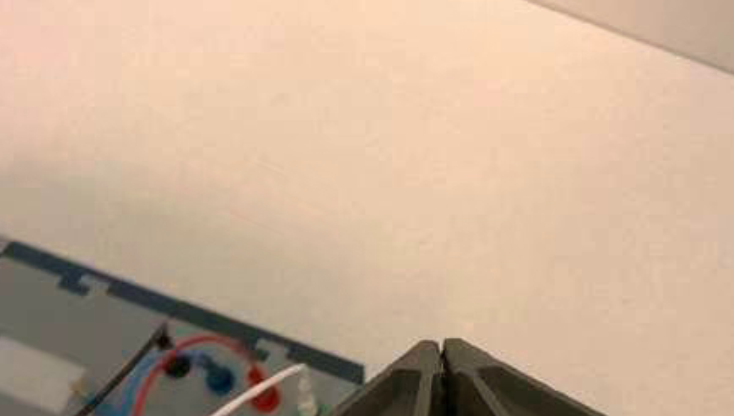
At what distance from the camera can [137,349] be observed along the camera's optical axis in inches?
13.82

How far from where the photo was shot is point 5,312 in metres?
0.36

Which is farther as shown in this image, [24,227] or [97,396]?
[24,227]

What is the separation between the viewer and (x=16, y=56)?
57.9cm

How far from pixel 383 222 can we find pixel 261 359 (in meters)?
0.17

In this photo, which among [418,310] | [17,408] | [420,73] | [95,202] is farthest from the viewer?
[420,73]

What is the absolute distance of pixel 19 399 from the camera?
13.34 inches

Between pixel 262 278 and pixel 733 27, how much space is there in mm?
394

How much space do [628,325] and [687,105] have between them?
0.651 feet

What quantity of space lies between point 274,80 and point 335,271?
0.571 feet

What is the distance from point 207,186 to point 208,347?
18.0 cm

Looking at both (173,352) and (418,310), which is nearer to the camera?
(173,352)

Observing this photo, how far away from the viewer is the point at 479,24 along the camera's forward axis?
1.938ft

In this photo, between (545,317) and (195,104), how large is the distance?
0.30 metres

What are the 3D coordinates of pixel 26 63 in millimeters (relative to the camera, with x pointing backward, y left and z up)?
(-575, 263, 112)

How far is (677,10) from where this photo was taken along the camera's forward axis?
0.55 metres

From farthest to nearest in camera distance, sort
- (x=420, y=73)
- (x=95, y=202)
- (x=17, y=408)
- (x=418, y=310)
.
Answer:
1. (x=420, y=73)
2. (x=95, y=202)
3. (x=418, y=310)
4. (x=17, y=408)

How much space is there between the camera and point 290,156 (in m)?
0.52

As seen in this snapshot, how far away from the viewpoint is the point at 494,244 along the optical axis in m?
0.48

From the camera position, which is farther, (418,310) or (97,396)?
(418,310)

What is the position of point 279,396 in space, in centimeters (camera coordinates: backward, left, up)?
(-33.6, 4.0, -8.9)

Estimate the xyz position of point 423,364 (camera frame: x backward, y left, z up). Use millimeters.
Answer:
(-123, -10, -27)

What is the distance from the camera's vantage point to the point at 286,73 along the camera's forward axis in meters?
0.56
